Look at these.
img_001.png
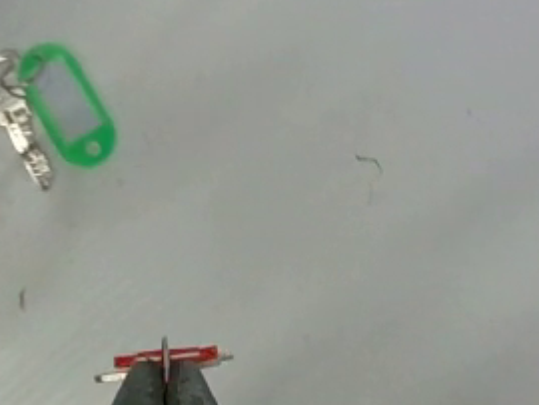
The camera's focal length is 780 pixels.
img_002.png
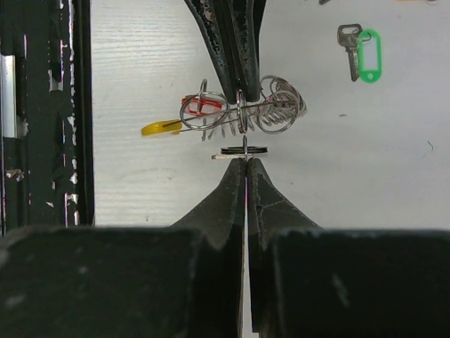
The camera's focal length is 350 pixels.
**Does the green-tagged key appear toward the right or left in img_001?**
left

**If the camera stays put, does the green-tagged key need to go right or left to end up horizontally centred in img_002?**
left

